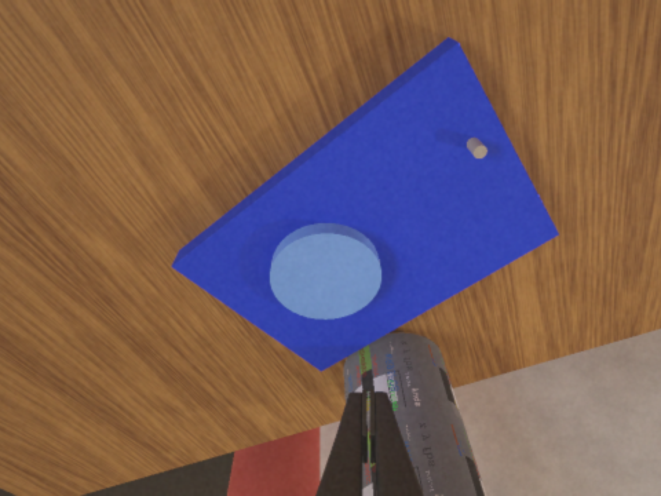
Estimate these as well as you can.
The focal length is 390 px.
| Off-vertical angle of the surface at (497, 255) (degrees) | 90 |
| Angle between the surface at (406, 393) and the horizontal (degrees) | 90 |
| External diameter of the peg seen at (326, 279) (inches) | 2.1 |
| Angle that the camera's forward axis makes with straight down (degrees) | 35 |
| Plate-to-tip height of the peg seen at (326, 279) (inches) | 0.3 |
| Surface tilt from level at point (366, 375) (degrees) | 90 |
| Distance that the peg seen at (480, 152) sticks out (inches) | 0.4 |
